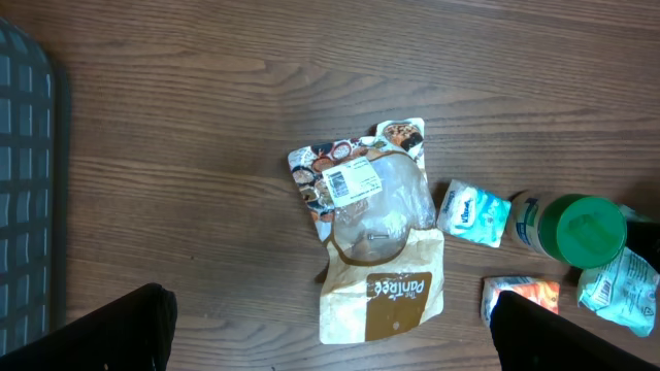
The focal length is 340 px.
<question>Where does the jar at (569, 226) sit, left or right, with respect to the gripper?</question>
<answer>right</answer>
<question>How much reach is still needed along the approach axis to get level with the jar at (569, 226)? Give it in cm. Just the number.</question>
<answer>17.8</answer>
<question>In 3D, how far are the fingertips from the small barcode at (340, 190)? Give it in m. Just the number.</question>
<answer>0.223</answer>
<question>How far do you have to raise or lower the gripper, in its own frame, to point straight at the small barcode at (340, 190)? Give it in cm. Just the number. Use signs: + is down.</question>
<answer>7.0</answer>
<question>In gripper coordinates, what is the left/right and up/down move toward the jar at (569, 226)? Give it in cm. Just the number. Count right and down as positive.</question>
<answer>[21.1, 8.9]</answer>
